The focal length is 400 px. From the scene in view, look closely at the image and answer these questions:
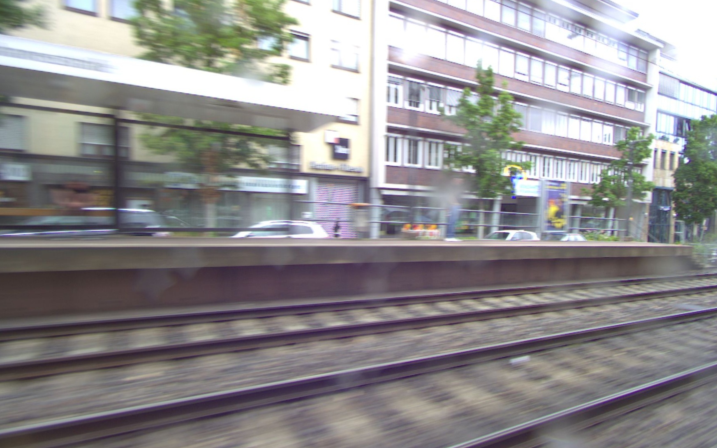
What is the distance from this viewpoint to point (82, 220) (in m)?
7.34

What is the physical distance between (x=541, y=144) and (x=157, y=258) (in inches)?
1104

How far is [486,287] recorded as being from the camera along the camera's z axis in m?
9.05

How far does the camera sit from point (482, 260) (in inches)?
427

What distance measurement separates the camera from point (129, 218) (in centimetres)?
829

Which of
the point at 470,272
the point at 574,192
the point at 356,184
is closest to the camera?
the point at 470,272

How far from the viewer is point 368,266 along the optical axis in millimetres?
9094

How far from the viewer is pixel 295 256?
7.61 m

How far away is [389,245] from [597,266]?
29.5 ft

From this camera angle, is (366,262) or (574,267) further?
(574,267)

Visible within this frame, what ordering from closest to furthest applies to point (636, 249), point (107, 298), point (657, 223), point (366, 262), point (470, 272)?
point (107, 298), point (366, 262), point (470, 272), point (636, 249), point (657, 223)

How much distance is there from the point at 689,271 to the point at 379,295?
12715 millimetres

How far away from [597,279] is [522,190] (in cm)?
1724

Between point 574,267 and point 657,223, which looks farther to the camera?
point 657,223

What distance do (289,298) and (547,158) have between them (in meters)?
27.6

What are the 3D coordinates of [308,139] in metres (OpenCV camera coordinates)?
(-2.56, -4.19, 21.01)

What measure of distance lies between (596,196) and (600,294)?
2331 centimetres

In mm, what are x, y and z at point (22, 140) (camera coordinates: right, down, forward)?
(-12608, -2993, 15630)

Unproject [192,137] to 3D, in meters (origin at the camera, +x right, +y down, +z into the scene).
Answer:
(-6.31, -3.16, 15.67)

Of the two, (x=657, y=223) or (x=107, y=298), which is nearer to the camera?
(x=107, y=298)

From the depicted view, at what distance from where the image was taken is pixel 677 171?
3405 cm

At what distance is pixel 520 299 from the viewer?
8.53 meters

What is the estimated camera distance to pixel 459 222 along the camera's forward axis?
11748mm
